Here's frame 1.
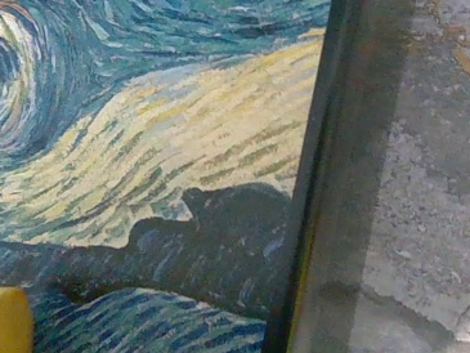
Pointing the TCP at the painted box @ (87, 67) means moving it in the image up.
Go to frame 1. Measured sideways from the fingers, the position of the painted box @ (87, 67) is 37 millimetres left.
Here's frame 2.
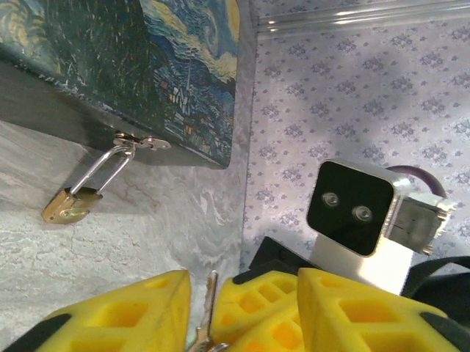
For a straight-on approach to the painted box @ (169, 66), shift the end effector 46 millimetres left and 57 millimetres up.
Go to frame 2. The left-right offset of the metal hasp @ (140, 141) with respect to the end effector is 64 millimetres left.
